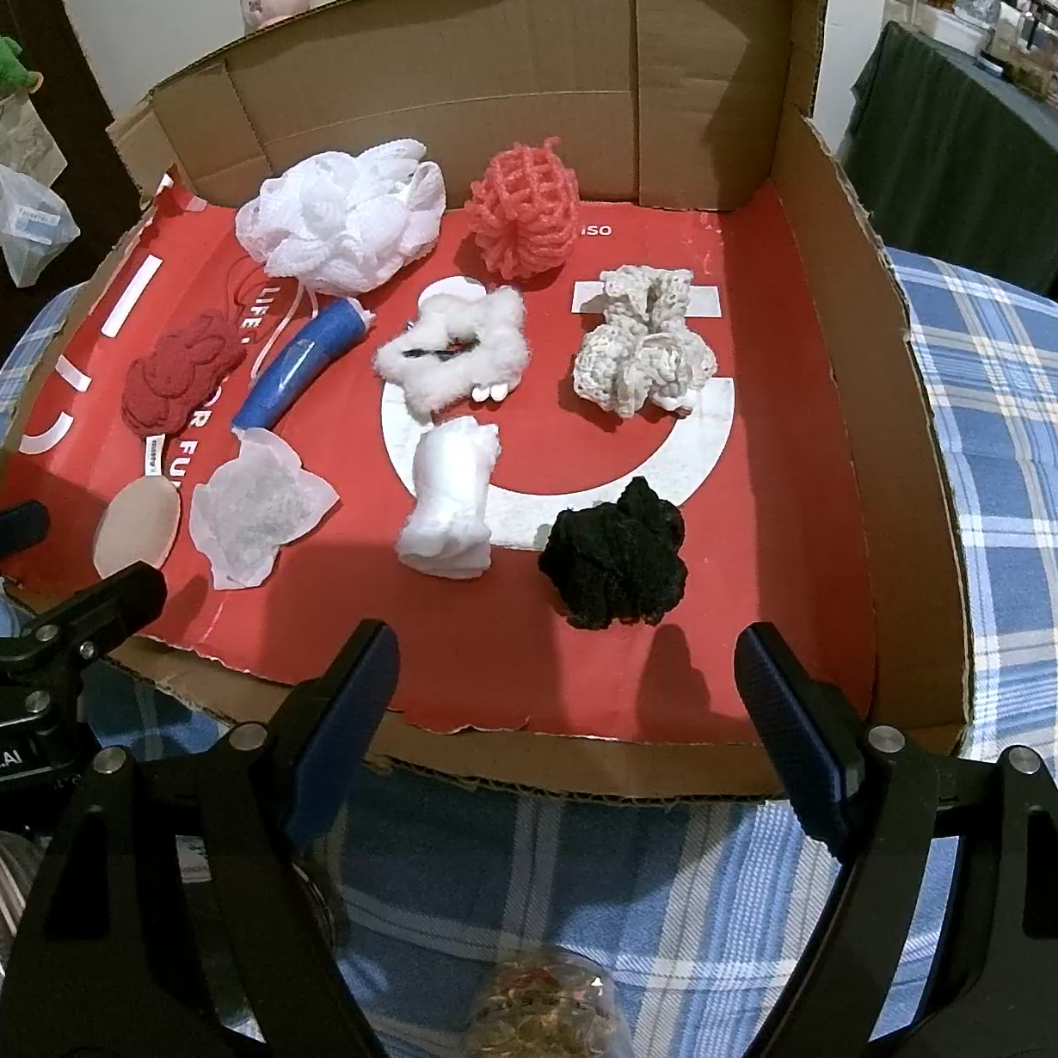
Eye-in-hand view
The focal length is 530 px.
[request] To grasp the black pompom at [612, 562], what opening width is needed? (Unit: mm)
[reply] 38 millimetres
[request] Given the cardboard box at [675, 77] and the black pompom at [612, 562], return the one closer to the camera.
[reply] the black pompom
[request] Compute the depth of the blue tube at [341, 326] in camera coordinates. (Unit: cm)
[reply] 20.4 centimetres
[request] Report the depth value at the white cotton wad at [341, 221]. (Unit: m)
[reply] 0.192 metres
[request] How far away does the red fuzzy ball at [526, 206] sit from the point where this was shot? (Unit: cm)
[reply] 18.5 centimetres
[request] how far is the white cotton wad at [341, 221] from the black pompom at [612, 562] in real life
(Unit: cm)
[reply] 18.0 centimetres
